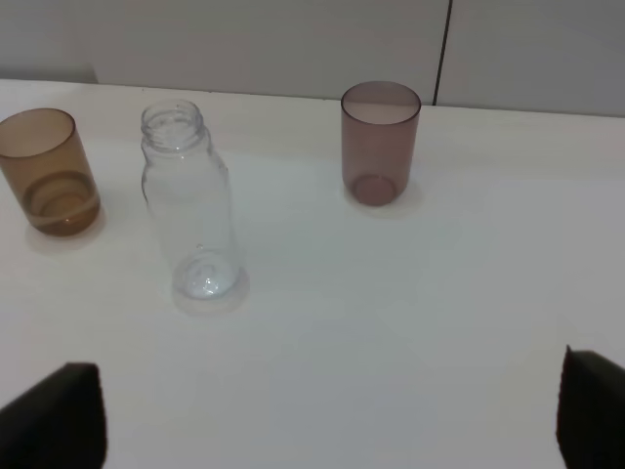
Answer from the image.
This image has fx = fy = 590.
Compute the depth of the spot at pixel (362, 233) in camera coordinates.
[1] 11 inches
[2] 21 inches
2
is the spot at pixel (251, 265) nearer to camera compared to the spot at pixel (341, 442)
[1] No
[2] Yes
1
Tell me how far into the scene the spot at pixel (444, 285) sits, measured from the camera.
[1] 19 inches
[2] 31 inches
1
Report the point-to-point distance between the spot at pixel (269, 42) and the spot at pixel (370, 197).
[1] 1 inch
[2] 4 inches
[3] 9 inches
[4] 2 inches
3
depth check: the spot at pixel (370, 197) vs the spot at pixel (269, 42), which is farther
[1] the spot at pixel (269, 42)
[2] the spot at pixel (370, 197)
1
